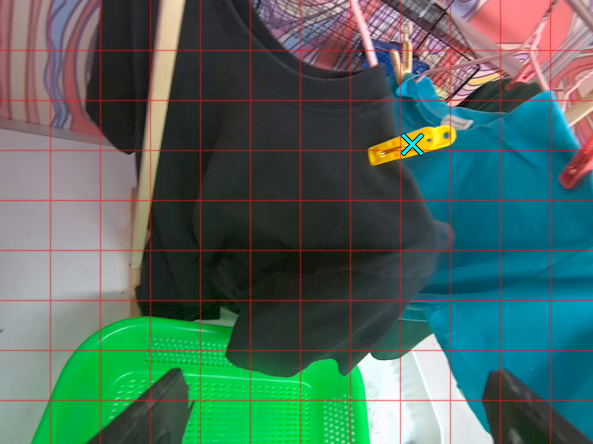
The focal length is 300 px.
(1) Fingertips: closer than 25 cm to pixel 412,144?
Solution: yes
